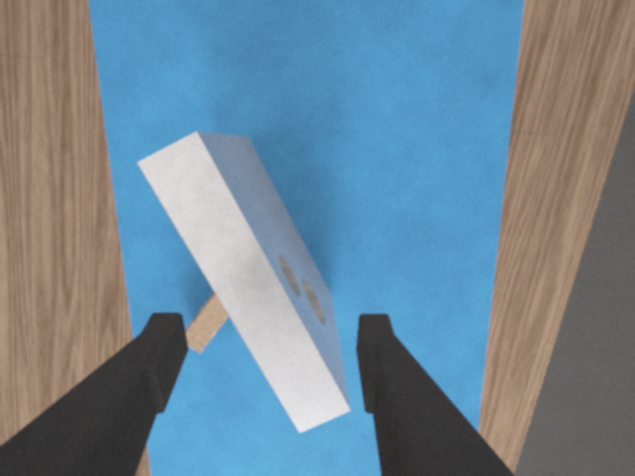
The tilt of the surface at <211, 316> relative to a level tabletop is 0°.
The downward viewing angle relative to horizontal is 76°.
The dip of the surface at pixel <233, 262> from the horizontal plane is 0°.
